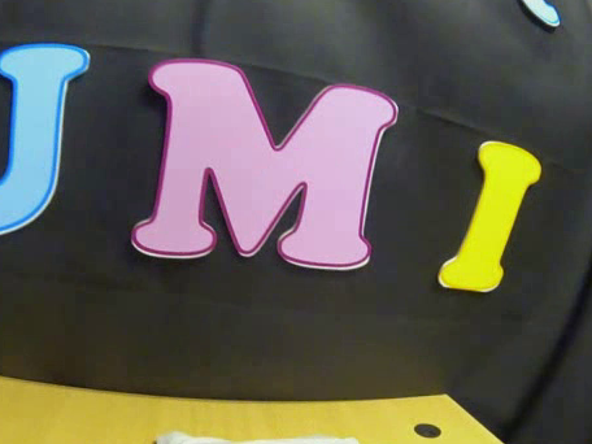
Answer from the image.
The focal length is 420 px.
So how far away from us is point <44, 423> in this picture? In millimeters, please. Leave out the unit.
489
Roughly how far is point <531, 186> from point <216, 207> in the actual scene? In millimeters, please. Leave out the unit.
563
How far away from the viewer does point <103, 51> sit? In millimeters, please. Leave out the unit.
472
If I'm looking through this camera, how far away is point <196, 113>? In millimeters, please. Leave out the unit.
523
is point <375, 9> further away than 1000 millimeters from cam
no
Not the pixel distance, the real one: how far is point <103, 51> from point <375, 9>? In millimeters, please. Leave out the unit.
400
Kindly provide the distance between point <397, 413> and point <44, 423>. In millimeters, please. Leave out the unit.
652
